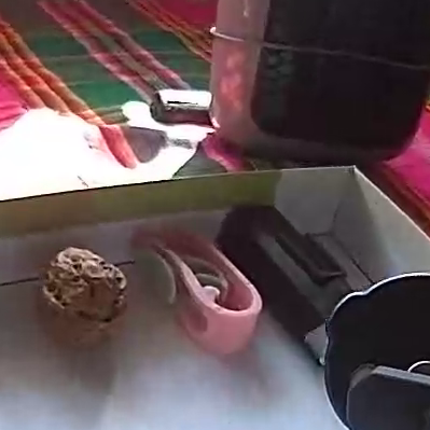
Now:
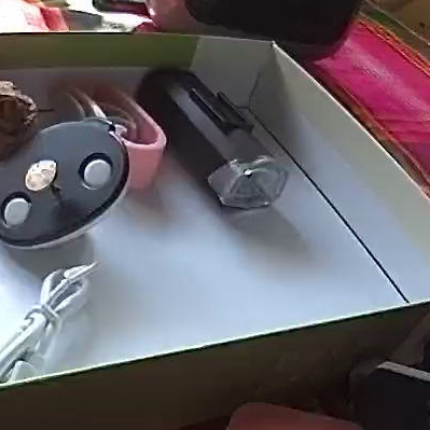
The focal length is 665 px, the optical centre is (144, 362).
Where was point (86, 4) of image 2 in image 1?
[146, 117]
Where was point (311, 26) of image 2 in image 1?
[380, 127]
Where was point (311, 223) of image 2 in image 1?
hidden
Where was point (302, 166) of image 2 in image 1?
hidden
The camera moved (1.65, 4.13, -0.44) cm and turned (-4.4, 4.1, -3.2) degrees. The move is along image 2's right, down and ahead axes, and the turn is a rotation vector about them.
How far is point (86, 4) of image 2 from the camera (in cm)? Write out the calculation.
In image 1: (146, 117)
Lens distortion: too large to triangulate
Depth ≈ 32.8 cm
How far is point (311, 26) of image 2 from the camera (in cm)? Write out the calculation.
In image 1: (380, 127)
Lens distortion: too large to triangulate
Depth ≈ 30.9 cm
